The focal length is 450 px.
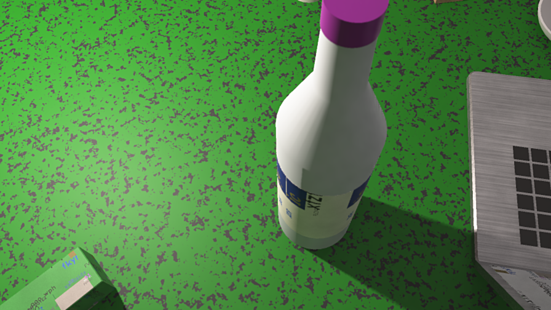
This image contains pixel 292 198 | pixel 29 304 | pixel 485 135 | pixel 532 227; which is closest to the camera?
pixel 292 198

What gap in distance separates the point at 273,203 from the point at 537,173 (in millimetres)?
282

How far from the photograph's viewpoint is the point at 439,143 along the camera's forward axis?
50.8cm

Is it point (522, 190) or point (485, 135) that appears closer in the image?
point (522, 190)

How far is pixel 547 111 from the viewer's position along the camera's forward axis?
51.1 cm

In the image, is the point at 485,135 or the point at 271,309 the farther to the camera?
the point at 485,135

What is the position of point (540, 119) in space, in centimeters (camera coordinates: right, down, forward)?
(30.0, -4.0, 50.6)

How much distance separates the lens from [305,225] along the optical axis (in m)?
0.392

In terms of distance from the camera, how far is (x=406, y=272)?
444 millimetres

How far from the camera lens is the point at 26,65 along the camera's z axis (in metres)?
0.566

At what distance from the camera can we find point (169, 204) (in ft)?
1.575

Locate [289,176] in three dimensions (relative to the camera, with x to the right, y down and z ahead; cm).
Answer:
(1.0, 1.5, 32.3)

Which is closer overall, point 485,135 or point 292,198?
point 292,198

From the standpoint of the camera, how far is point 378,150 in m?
0.294

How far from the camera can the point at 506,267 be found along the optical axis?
0.424 meters

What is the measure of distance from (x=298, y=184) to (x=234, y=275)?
0.553 feet

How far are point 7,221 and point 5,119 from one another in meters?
0.131

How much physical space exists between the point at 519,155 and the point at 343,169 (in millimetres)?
297

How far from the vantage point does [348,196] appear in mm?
332

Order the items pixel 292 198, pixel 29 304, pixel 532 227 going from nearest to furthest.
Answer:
pixel 292 198
pixel 29 304
pixel 532 227

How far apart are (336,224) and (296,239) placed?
2.62 inches

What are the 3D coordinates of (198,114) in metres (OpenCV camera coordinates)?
(-0.091, -0.048, 0.530)

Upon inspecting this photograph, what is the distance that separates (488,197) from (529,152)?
7.6cm
